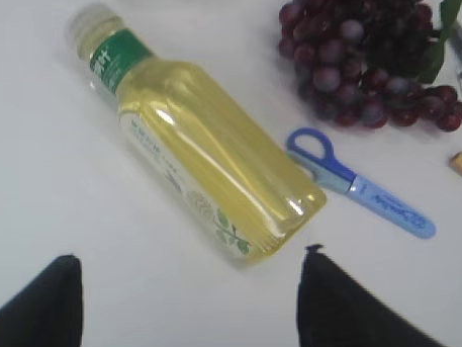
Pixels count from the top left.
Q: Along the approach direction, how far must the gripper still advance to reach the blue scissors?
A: 23.5 centimeters
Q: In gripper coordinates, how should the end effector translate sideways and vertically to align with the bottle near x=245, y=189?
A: Right by 3.4 centimeters, down by 5.0 centimeters
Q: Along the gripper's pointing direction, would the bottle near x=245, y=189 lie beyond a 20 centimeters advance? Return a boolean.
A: False
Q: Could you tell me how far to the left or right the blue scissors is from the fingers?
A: Right by 10.4 centimeters
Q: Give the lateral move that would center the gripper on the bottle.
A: Right by 3.4 centimeters
